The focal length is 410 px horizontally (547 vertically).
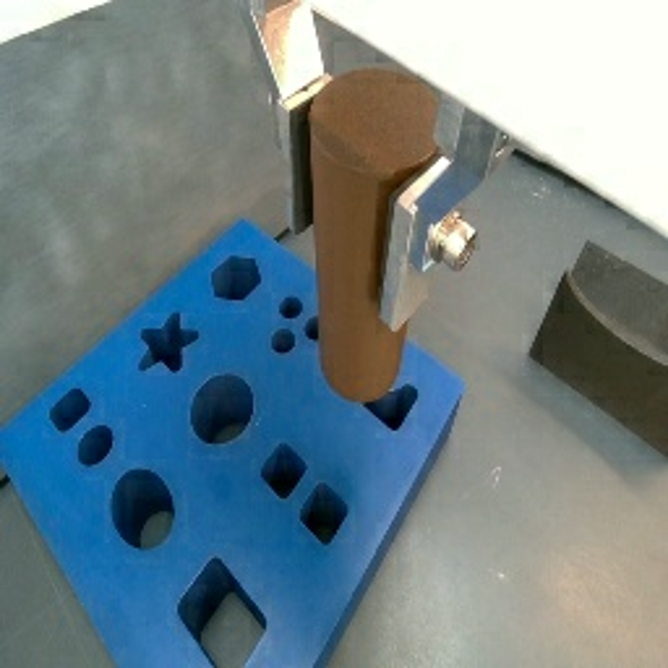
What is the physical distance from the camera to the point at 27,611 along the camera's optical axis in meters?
0.26

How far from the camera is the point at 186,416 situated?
0.903 ft

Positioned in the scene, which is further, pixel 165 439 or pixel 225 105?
pixel 225 105

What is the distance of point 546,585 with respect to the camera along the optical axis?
0.27 meters

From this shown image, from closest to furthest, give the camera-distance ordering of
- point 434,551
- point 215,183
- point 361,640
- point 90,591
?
point 90,591 → point 361,640 → point 434,551 → point 215,183

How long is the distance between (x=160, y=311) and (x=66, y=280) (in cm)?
8.0

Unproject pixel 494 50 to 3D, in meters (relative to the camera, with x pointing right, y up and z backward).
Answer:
(0.028, 0.036, -0.068)

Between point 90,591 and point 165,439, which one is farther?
point 165,439

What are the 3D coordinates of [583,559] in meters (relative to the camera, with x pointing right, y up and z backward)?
(0.176, -0.114, -0.276)

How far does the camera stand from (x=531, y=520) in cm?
29.0

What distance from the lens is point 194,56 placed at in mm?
389

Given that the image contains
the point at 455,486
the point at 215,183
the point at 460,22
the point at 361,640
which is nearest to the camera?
the point at 460,22

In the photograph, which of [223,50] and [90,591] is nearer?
[90,591]

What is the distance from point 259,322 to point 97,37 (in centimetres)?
23.3

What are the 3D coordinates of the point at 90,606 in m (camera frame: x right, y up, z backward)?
(-0.126, -0.108, -0.216)

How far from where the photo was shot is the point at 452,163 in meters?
0.10

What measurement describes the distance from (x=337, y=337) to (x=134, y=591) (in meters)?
0.16

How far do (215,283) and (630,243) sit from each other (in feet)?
1.43

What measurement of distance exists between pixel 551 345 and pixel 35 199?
428 millimetres

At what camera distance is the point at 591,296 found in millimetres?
384

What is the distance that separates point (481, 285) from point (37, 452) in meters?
0.38

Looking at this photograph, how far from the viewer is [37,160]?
1.044 feet

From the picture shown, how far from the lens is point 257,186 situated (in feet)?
1.39
